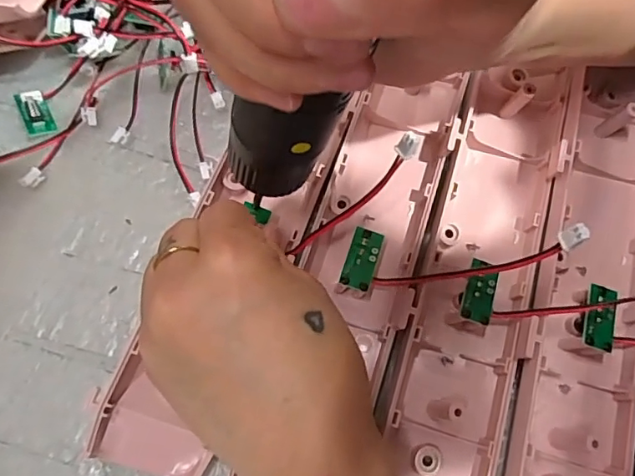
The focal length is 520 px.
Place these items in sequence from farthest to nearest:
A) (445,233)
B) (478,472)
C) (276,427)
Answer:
(445,233)
(478,472)
(276,427)

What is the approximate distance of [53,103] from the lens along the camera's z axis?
0.30 metres

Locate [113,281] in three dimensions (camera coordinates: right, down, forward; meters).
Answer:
(-0.100, 0.022, 0.267)

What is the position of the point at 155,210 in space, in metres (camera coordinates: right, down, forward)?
(-0.083, -0.014, 0.278)

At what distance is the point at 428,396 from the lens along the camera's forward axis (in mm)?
240

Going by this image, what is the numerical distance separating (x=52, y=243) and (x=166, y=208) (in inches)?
2.31

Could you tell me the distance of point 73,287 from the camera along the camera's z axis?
0.876 ft

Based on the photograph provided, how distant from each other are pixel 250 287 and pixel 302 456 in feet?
0.18

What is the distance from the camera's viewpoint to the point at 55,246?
274 millimetres

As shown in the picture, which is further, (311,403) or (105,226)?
(105,226)

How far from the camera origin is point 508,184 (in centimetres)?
27.3

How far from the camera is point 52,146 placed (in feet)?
0.94

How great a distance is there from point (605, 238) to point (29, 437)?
0.29 m

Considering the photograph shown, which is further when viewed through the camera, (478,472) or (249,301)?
(478,472)

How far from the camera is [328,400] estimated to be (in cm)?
17.3

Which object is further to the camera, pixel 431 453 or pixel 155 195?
pixel 155 195

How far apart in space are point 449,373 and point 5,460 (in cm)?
20.2

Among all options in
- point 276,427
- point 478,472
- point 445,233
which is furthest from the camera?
point 445,233

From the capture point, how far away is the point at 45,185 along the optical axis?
0.28 metres

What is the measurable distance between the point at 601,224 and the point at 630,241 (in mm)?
18

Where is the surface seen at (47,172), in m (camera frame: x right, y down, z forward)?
(-0.142, -0.034, 0.287)

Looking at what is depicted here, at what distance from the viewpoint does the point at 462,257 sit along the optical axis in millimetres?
262

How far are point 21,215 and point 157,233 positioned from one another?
0.235 feet
